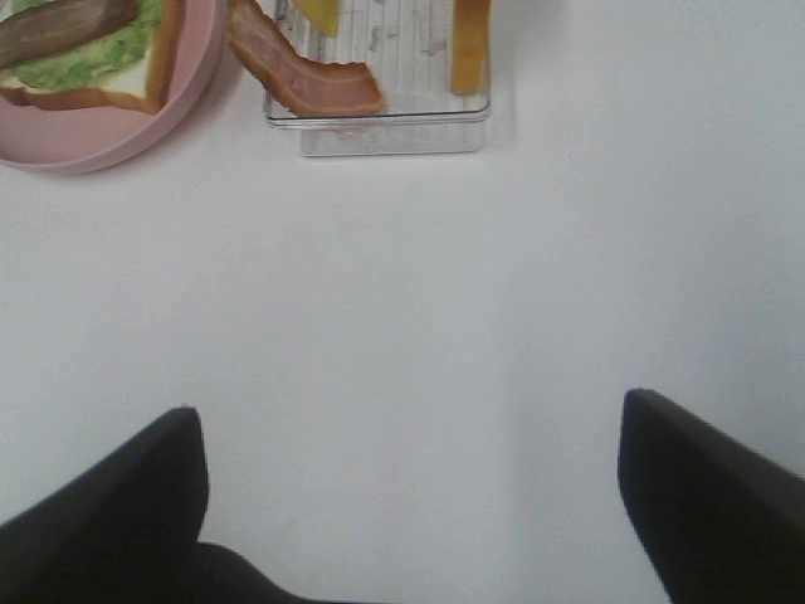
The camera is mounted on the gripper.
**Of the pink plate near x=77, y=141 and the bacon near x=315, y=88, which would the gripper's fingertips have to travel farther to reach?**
The pink plate

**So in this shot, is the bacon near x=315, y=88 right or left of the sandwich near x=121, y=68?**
Right

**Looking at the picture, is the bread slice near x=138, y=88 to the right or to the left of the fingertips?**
Left

